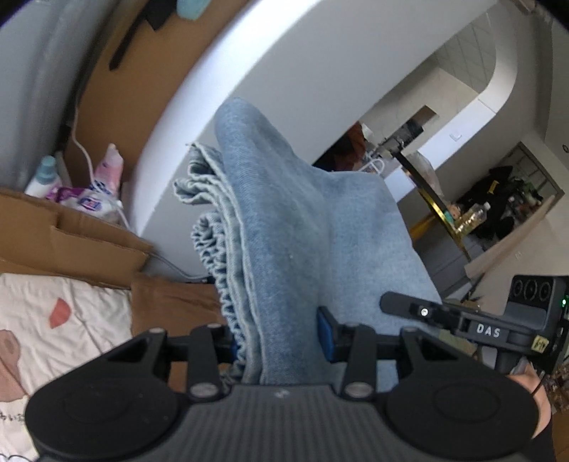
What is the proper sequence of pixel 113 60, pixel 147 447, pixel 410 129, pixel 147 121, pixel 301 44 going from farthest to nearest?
pixel 410 129
pixel 147 121
pixel 113 60
pixel 301 44
pixel 147 447

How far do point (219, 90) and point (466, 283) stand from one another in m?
2.546

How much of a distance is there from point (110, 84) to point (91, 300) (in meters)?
0.500

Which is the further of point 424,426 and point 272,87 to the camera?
point 272,87

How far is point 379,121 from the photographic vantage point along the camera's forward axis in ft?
9.816

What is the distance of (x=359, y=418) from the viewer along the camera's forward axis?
0.158 feet

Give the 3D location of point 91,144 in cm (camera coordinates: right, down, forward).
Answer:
(-49.5, -26.0, 50.3)

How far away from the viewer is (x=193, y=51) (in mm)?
453

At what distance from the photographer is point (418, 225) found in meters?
1.015

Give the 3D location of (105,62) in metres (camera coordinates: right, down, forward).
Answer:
(-0.401, -0.413, 0.373)

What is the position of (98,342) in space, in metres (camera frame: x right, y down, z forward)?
(-0.392, 0.210, 0.424)

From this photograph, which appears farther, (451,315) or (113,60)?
(113,60)

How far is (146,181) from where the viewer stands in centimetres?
51.1

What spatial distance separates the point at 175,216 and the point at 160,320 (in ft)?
0.666

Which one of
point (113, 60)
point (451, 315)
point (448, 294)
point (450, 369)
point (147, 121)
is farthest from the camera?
point (448, 294)

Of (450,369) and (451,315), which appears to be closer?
(450,369)

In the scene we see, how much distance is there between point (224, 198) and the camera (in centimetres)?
12.7

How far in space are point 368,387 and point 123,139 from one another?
0.734m

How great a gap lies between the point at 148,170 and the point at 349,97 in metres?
0.446

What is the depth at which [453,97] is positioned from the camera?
2.081 metres

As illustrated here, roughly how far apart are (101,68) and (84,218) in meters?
0.356

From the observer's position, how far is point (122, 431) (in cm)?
4.0

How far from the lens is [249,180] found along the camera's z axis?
4.91 inches
